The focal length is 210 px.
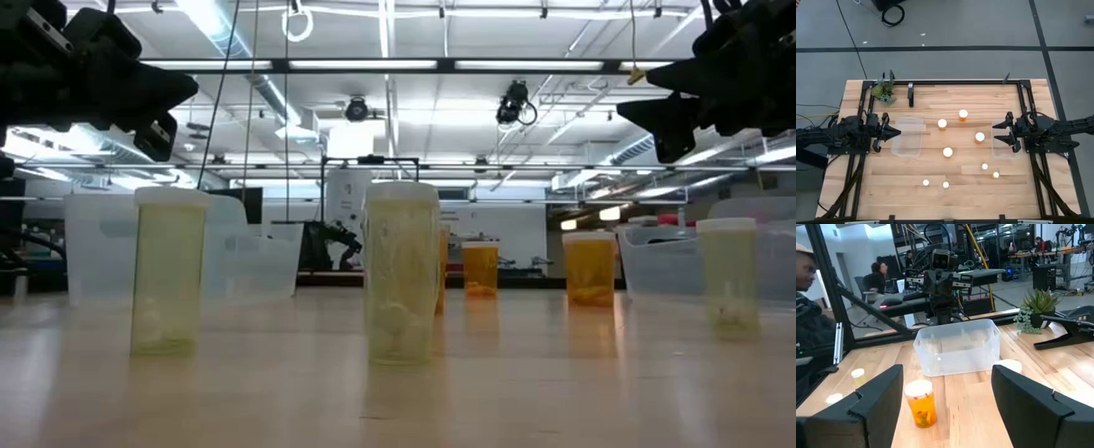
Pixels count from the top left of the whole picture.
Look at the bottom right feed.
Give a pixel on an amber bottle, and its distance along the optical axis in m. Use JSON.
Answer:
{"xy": [921, 402], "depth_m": 0.325}

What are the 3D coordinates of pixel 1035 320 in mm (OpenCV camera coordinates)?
(268, -45, 647)

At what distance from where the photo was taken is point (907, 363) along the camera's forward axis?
0.582 meters

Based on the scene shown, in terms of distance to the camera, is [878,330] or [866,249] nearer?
[878,330]

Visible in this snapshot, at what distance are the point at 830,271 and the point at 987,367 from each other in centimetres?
58.3

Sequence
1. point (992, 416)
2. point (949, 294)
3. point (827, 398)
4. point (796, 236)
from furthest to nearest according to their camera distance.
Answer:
point (796, 236) > point (949, 294) > point (827, 398) > point (992, 416)

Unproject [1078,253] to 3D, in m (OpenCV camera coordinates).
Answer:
(2.526, -1.559, 4.171)

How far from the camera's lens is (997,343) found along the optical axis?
0.466m

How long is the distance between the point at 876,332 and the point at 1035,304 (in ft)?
1.962

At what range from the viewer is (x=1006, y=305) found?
11.725 ft

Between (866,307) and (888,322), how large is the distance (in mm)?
92

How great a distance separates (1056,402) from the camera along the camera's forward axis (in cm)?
6.9

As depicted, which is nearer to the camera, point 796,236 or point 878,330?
point 878,330

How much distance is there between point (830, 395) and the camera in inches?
18.79

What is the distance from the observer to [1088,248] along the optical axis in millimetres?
4017

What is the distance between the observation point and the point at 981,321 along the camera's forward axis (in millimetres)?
586

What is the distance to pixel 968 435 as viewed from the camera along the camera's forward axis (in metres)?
0.318

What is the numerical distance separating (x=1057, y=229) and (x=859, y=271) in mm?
4278
